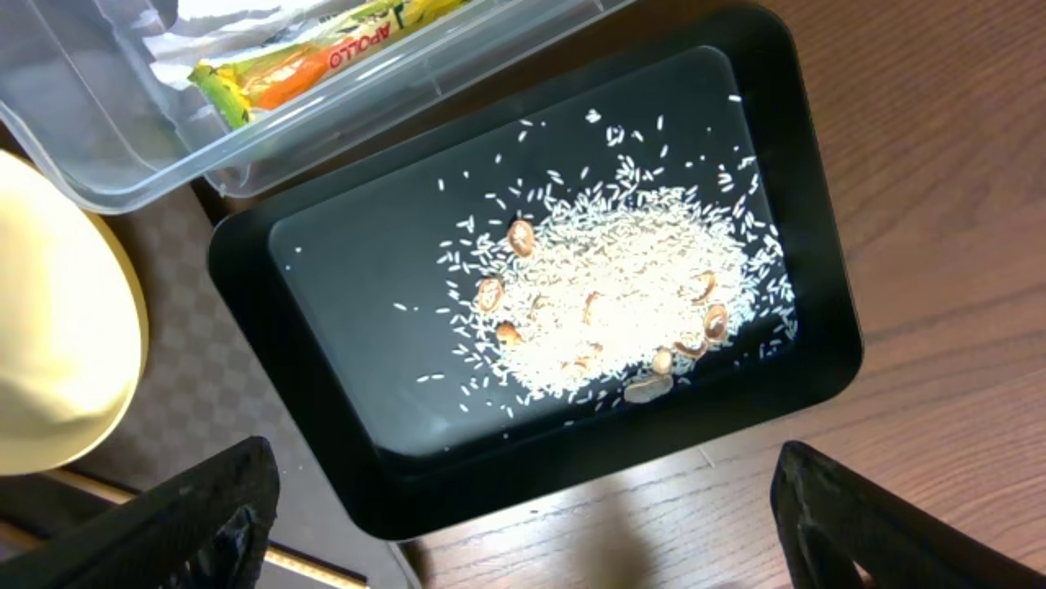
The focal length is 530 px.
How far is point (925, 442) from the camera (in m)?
0.310
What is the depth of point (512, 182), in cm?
26.6
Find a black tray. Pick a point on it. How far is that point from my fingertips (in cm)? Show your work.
Where the fingertips would meet: at (517, 487), depth ≈ 9.5 cm
Black tray: at (430, 465), depth ≈ 31.4 cm
Ahead = object depth - fingertip depth = 31.4 - 9.5 = 21.9 cm
Right of the fingertips ≈ -5.2 cm
Down from the fingertips ≈ 6.8 cm
Straight-line distance = sqrt(ahead^2 + right^2 + down^2) = sqrt(21.9^2 + (-5.2)^2 + 6.8^2) = 23.5 cm
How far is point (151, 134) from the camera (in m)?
0.230
